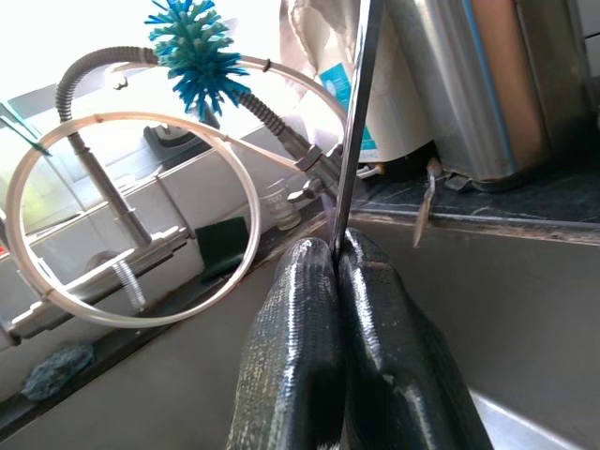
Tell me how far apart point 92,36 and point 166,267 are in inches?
11.92

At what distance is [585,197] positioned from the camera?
0.250 m

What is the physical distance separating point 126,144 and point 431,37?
0.365 m

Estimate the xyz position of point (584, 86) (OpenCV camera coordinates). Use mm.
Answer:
(220, -109, 291)

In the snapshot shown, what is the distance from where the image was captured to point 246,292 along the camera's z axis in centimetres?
42.5

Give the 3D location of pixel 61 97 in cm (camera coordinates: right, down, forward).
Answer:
(-22.2, -11.7, 33.9)

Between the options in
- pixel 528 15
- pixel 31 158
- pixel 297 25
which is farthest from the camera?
pixel 297 25

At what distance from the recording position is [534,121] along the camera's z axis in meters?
0.289

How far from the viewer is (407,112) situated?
1.271ft

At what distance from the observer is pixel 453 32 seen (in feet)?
0.912

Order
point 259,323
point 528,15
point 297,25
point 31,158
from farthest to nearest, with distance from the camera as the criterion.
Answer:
point 297,25
point 31,158
point 528,15
point 259,323

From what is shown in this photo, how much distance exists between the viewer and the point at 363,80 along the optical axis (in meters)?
0.076

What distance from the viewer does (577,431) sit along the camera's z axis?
314mm

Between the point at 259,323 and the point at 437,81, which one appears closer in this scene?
the point at 259,323

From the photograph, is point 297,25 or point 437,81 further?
point 297,25

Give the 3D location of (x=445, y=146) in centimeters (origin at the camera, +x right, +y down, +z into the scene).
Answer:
(13.2, -7.3, 34.7)

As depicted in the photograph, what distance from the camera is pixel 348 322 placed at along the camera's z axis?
68 mm

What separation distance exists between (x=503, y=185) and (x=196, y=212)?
324 millimetres

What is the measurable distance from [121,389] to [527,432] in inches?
15.61

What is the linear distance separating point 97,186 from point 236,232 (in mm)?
159

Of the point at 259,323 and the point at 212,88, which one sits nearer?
the point at 259,323

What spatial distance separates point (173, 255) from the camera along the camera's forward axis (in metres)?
0.400

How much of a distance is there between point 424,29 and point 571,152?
0.153m
